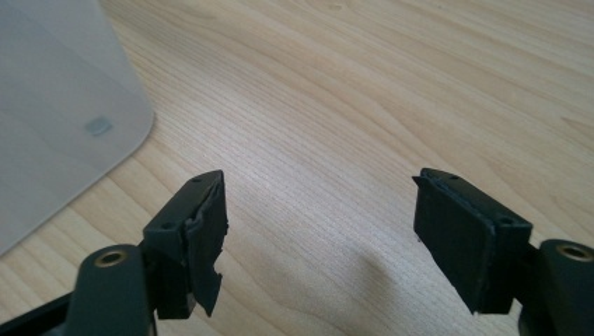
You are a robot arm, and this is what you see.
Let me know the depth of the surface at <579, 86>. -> approximately 17.9 cm
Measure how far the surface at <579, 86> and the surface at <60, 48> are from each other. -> approximately 31.5 cm
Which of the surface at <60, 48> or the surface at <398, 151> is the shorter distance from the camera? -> the surface at <398, 151>
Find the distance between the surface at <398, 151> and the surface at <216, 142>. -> approximately 9.1 cm
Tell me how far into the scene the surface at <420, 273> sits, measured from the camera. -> approximately 12.1 cm
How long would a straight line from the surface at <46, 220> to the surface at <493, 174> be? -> approximately 20.3 cm
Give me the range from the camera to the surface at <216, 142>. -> approximately 15.3 cm
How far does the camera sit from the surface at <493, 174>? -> approximately 14.6 cm
